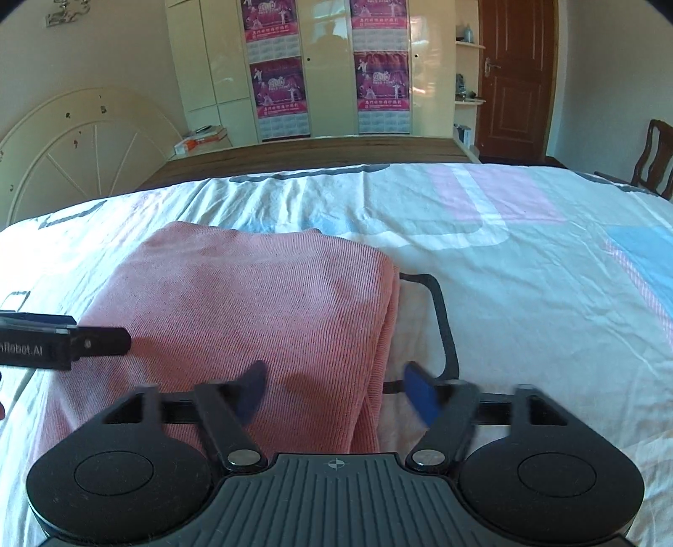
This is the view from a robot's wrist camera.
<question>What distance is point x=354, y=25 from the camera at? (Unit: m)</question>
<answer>1.587</answer>
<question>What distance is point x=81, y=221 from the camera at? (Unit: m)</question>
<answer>0.456</answer>
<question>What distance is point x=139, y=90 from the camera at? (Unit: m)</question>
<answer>1.418</answer>
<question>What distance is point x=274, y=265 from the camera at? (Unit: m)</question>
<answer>0.235</answer>
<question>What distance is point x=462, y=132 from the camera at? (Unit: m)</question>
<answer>2.344</answer>
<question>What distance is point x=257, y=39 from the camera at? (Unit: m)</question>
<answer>1.661</answer>
